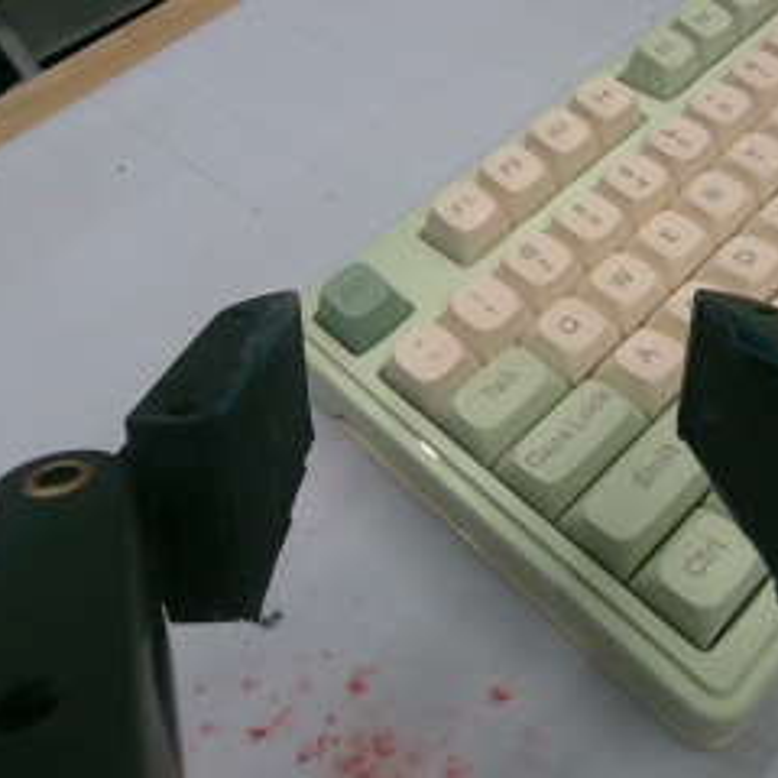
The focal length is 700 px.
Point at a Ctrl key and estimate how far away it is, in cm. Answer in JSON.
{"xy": [701, 575], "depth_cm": 13.0}
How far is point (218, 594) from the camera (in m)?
0.080
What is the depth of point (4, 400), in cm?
23.1
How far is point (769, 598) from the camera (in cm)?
13.3
